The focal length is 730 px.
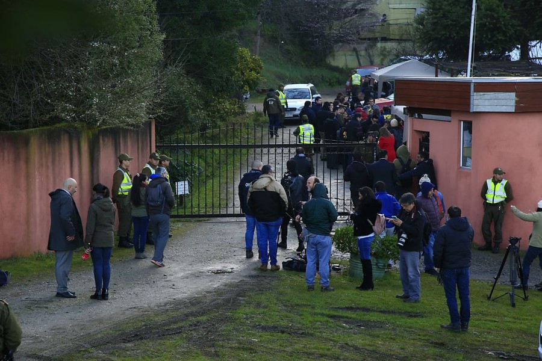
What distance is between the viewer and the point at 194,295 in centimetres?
1052

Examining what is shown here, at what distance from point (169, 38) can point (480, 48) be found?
19.9 metres

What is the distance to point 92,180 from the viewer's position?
1394 cm

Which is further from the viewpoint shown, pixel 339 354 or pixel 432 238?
pixel 432 238

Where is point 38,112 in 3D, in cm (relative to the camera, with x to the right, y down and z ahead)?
(-413, -120, 1292)

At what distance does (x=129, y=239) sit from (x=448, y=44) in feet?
93.3

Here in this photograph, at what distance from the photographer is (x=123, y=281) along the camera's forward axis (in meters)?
11.4

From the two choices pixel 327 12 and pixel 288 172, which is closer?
pixel 288 172

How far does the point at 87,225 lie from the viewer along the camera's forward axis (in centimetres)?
1004

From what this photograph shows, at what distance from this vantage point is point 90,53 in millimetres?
12969

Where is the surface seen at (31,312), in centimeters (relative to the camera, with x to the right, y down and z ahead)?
(-311, 171, 943)

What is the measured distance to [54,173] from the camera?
12.6 meters

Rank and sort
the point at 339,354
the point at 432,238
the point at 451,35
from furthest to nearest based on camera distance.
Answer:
1. the point at 451,35
2. the point at 432,238
3. the point at 339,354

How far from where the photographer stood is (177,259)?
43.1 ft

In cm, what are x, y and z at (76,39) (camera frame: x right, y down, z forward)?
(-90, -65, 335)

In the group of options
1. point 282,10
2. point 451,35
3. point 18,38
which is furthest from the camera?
point 282,10

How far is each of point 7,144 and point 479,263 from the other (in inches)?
346

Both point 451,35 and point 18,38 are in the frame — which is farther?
point 451,35

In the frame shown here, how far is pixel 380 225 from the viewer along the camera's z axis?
11156 mm

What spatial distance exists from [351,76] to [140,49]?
2569 cm

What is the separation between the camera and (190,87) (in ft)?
74.4

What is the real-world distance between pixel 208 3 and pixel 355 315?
16.0m

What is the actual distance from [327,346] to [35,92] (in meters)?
7.45
